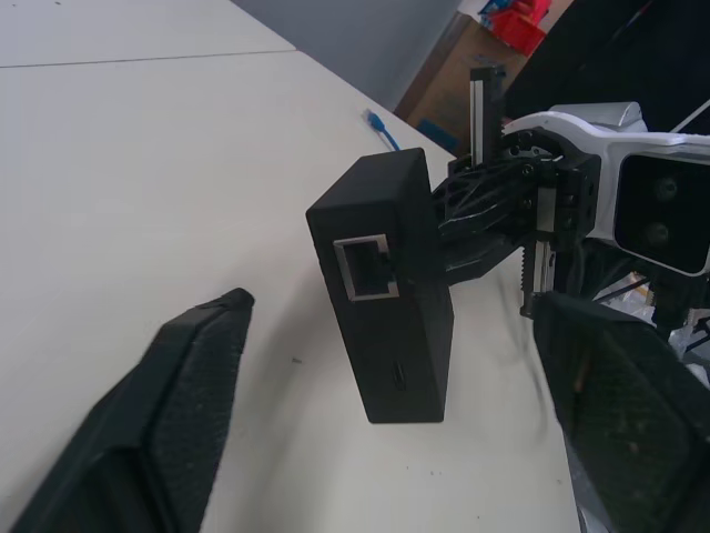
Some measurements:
* **the small black box depth (from camera):** 9.3 centimeters
* **longest side of the small black box:** 7.3 centimeters
